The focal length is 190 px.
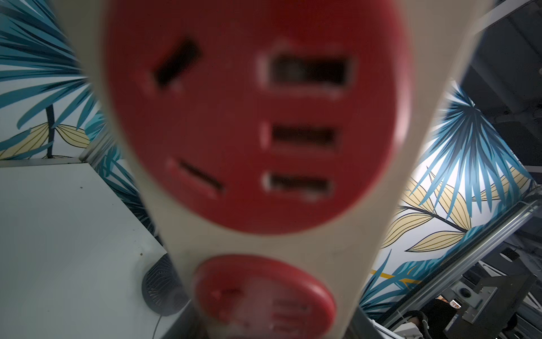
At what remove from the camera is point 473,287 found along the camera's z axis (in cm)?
55.5

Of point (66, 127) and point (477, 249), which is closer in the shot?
point (66, 127)

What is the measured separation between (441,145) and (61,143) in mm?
1064

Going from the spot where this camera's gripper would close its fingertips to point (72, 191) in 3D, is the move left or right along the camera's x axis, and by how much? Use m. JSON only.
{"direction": "left", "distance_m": 0.518}

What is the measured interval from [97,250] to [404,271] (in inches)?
33.40

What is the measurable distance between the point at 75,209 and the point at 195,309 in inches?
24.21

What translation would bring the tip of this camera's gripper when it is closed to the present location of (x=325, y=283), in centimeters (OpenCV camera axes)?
(1.6, -2.0, -4.1)

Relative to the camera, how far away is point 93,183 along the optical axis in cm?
56.0

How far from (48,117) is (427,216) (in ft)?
3.40

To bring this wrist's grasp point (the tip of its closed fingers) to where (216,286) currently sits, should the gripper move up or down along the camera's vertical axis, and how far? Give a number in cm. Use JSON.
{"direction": "up", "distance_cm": 1.9}

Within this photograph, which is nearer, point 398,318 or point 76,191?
point 76,191

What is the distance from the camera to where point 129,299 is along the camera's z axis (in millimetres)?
429

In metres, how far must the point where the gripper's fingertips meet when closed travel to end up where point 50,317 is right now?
0.47

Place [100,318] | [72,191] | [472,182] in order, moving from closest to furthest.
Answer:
[100,318]
[72,191]
[472,182]

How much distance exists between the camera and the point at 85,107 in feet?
1.66

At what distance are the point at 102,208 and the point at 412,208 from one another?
893 mm

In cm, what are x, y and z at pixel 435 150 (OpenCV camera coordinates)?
(47.0, -4.8, 53.9)

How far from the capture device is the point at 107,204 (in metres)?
0.55

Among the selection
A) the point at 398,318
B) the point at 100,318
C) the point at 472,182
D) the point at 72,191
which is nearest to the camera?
the point at 100,318

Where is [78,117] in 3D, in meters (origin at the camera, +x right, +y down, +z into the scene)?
(-0.518, -0.129, 0.512)

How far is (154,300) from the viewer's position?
1.468ft

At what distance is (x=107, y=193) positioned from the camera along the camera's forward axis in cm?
57.4

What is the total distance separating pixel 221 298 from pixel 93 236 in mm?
591

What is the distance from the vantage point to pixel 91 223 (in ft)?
1.56

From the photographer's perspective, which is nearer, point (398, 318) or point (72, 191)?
point (72, 191)

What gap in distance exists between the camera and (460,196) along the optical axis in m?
0.55

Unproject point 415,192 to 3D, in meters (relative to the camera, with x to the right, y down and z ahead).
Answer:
(0.426, 0.066, 0.557)
